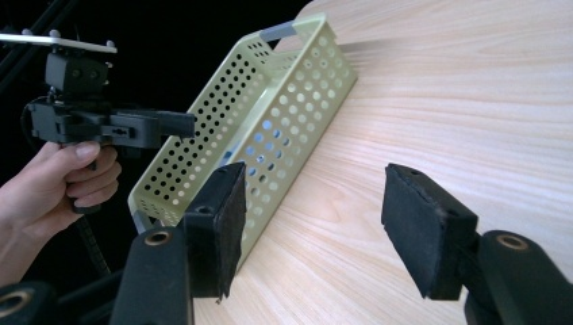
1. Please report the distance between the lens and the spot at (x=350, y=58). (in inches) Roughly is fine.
The estimated depth of the spot at (x=350, y=58) from the camera is 15 inches.
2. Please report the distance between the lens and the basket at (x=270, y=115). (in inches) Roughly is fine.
The estimated depth of the basket at (x=270, y=115) from the camera is 11 inches.
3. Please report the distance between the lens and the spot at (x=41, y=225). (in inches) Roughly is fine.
The estimated depth of the spot at (x=41, y=225) from the camera is 12 inches.
